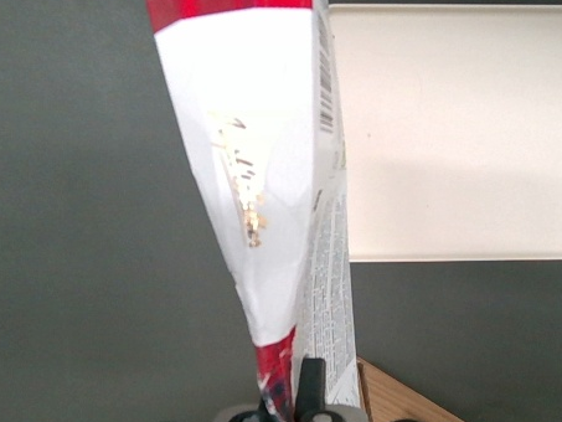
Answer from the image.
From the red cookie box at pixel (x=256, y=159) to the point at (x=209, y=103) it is 0.7 in.
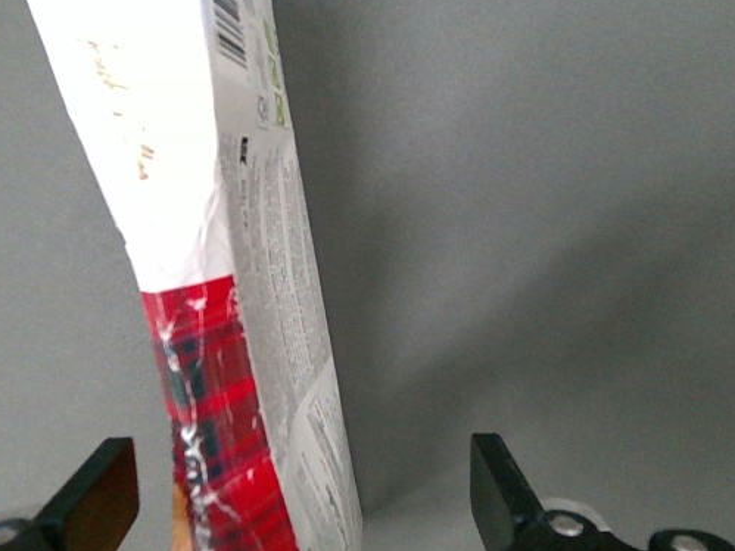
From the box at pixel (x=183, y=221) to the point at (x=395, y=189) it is 4.6 in.
